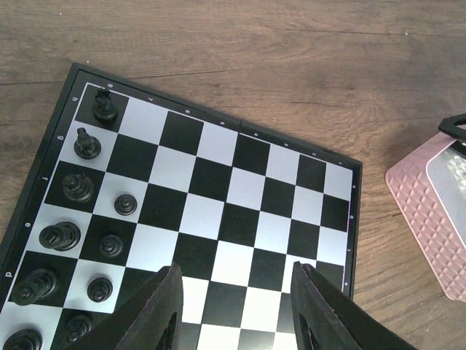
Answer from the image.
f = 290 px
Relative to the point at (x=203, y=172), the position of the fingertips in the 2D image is lower.
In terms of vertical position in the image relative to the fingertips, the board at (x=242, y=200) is further up.
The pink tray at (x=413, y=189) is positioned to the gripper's right.
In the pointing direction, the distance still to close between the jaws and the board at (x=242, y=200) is 142 mm.
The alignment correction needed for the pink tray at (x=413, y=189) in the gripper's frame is 189 mm to the right and 68 mm down.
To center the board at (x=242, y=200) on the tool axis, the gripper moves 5 mm to the right and 49 mm down.
